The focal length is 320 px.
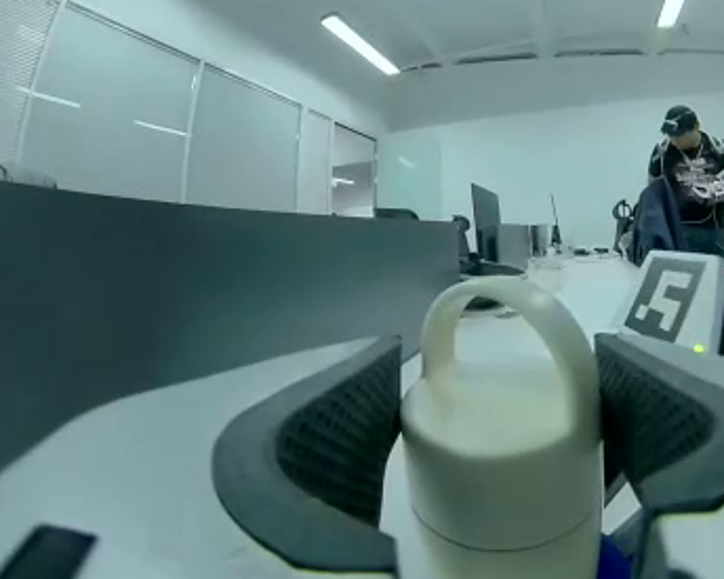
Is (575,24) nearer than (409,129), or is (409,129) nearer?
(575,24)

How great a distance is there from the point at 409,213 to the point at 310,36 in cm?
255.6

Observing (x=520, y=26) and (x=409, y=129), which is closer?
(x=520, y=26)

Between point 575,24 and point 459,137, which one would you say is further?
point 459,137

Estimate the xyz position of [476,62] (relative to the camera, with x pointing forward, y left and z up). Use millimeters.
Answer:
(3414, -1381, 3095)

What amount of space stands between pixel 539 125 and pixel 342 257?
3.933 meters

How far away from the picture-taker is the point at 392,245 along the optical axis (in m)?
0.510

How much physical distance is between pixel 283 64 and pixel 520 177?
300.1cm

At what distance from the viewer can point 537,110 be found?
10.092 feet

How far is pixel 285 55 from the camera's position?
108.67 inches

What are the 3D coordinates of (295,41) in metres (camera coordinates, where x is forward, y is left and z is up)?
(2.787, 0.896, 2.425)

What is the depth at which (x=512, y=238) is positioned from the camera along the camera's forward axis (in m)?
1.210

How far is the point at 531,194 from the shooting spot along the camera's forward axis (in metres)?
3.329

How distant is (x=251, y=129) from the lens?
2713 mm

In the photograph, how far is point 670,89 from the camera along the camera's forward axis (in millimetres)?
2013

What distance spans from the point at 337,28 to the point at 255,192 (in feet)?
5.304

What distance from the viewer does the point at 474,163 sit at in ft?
12.022

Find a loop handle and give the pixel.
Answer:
[499,308]
